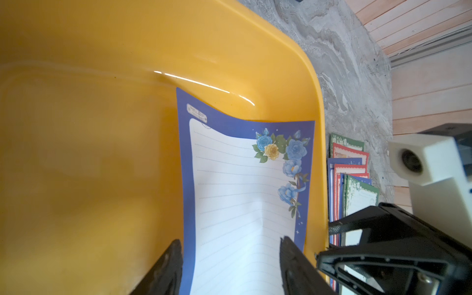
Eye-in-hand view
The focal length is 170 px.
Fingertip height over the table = 6.4 centimeters.
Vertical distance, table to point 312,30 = 0.0 centimeters.
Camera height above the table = 14.3 centimeters.
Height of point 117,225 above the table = 0.0 centimeters.
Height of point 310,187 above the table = 6.0 centimeters.
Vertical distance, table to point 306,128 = 5.7 centimeters.
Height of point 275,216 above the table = 2.7 centimeters.
